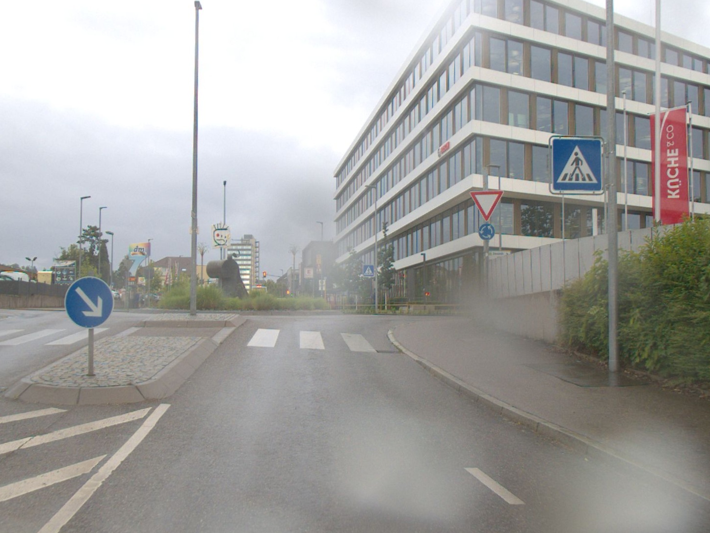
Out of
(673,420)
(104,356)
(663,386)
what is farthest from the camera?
(104,356)

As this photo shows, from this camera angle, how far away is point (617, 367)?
460 inches

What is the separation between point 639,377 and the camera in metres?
11.2

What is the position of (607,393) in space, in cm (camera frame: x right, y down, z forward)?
(307, 147, 977)

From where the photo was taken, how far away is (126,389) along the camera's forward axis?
916 centimetres

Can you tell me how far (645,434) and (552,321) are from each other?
8124 millimetres

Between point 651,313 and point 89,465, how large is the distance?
317 inches

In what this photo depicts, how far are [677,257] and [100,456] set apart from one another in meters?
7.49

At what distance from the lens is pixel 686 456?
6687mm

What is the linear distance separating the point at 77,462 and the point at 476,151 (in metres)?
7.81

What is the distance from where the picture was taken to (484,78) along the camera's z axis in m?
11.9

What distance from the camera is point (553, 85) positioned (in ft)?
38.7

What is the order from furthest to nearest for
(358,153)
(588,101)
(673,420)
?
(588,101), (358,153), (673,420)

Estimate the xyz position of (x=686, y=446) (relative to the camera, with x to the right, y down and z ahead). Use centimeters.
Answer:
(287, 149, 699)

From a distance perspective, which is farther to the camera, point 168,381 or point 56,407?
point 168,381

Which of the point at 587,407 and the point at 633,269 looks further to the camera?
the point at 633,269

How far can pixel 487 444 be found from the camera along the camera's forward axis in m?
7.47

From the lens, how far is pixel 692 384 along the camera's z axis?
9.85 m

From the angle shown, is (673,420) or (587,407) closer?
(673,420)

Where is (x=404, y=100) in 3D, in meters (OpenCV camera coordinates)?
(0.75, -2.41, 12.13)

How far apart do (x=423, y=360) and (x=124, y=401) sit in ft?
19.3

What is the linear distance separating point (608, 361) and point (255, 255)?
582cm

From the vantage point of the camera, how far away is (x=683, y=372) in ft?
33.6
